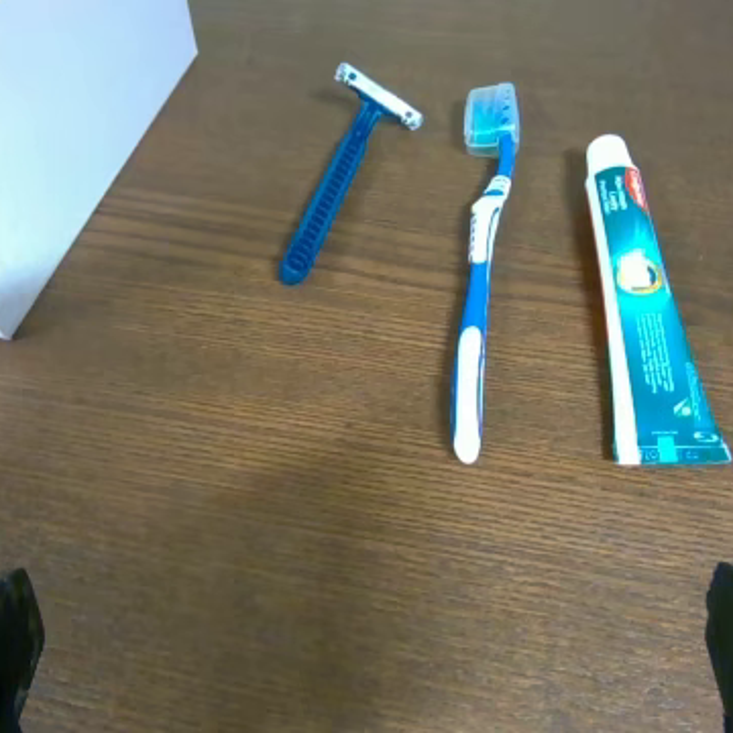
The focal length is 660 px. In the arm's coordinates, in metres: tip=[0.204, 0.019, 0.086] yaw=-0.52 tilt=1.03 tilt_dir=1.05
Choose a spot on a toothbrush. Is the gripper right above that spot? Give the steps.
Toothbrush: at (481, 265)
Spot straight below the gripper: (354, 703)
Gap right in the picture ≈ 0.046 m
Gap up in the picture ≈ 0.147 m
Picture right, in the arm's axes = (cos(yaw), sin(yaw)) = (cos(-0.52), sin(-0.52)) = (0.868, -0.497)
Picture up, in the arm's axes = (-sin(yaw), cos(yaw)) = (0.497, 0.868)
Move = gap right * picture right + gap up * picture up = 0.046 * (0.868, -0.497) + 0.147 * (0.497, 0.868) = (0.113, 0.105) m
Target = tip + move = (0.204, 0.019) + (0.113, 0.105) = (0.317, 0.124) m
Length of the move = sqrt(0.113^2 + 0.105^2) = 0.154 m
Lined up (within 0.02 m)? 0.154 >= 0.02, so no
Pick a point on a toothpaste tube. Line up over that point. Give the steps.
Toothpaste tube: at (644, 296)
Spot straight below the gripper: (354, 703)
Gap right in the picture ≈ 0.100 m
Gap up in the picture ≈ 0.127 m
Picture right, in the arm's axes = (cos(yaw), sin(yaw)) = (cos(-0.52), sin(-0.52)) = (0.868, -0.497)
Picture up, in the arm's axes = (-sin(yaw), cos(yaw)) = (0.497, 0.868)
Move = gap right * picture right + gap up * picture up = 0.100 * (0.868, -0.497) + 0.127 * (0.497, 0.868) = (0.150, 0.061) m
Target = tip + move = (0.204, 0.019) + (0.150, 0.061) = (0.354, 0.080) m
Length of the move = sqrt(0.150^2 + 0.061^2) = 0.162 m
Lined up already (within 0.02 m)? 0.162 >= 0.02, so no
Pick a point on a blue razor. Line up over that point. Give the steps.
Blue razor: at (332, 174)
Spot straight below the gripper: (354, 703)
Gap right in the picture ≈ -0.012 m
Gap up in the picture ≈ 0.200 m
Picture right, in the arm's axes = (cos(yaw), sin(yaw)) = (cos(-0.52), sin(-0.52)) = (0.868, -0.497)
Picture up, in the arm's axes = (-sin(yaw), cos(yaw)) = (0.497, 0.868)
Move = gap right * picture right + gap up * picture up = -0.012 * (0.868, -0.497) + 0.200 * (0.497, 0.868) = (0.089, 0.180) m
Target = tip + move = (0.204, 0.019) + (0.089, 0.180) = (0.293, 0.199) m
Length of the move = sqrt(0.089^2 + 0.180^2) = 0.201 m
Lined up already (within 0.02 m)? 0.201 >= 0.02, so no
